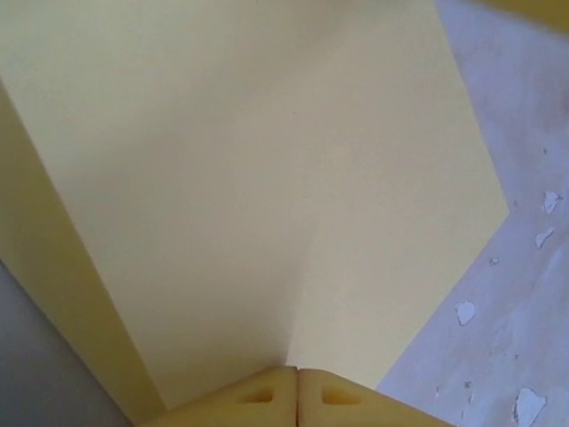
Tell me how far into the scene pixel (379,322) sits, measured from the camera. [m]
0.111 m

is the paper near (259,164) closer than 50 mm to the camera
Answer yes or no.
no

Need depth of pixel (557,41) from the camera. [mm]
153 mm

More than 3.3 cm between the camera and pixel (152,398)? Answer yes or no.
yes

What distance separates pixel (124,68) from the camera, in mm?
75 mm

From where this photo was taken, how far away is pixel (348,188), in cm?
10.3 cm

